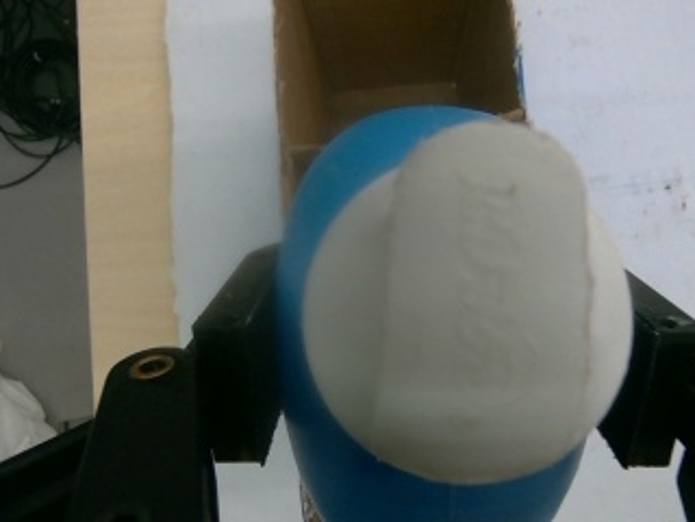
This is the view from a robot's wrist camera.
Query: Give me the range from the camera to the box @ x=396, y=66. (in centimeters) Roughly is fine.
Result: 32
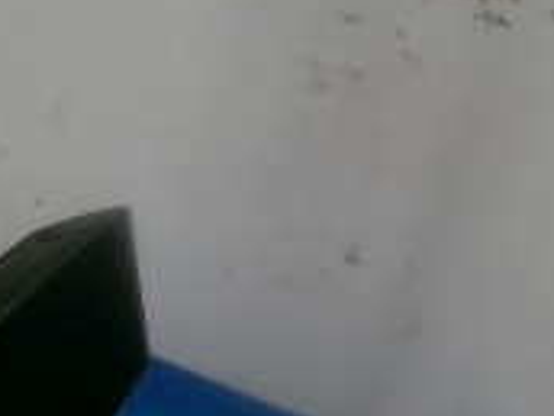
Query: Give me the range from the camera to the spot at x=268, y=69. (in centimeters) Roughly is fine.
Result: 31
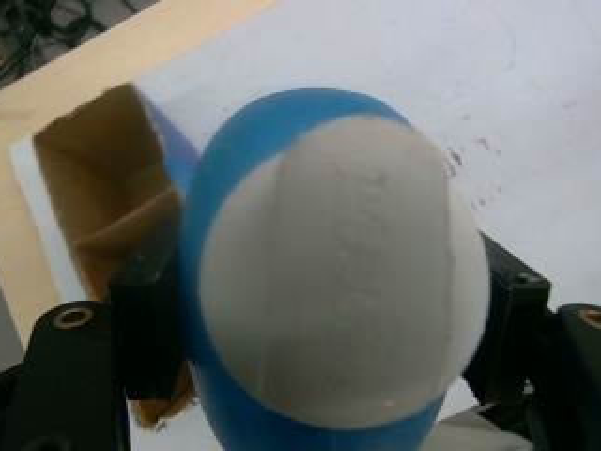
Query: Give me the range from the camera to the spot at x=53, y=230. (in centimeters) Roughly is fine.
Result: 48
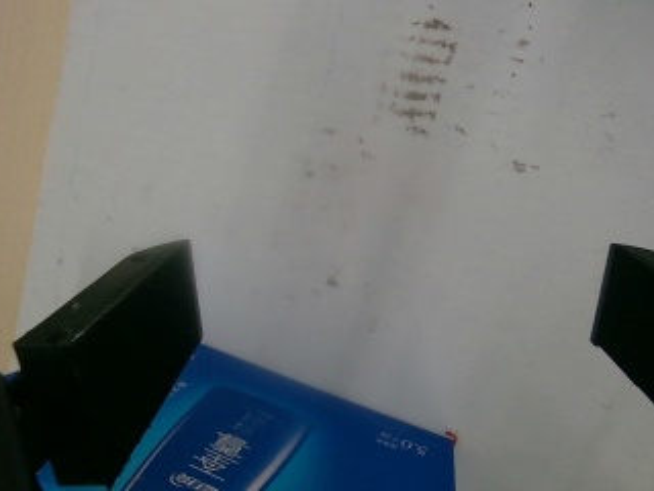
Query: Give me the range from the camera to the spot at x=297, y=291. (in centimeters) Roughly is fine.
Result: 32
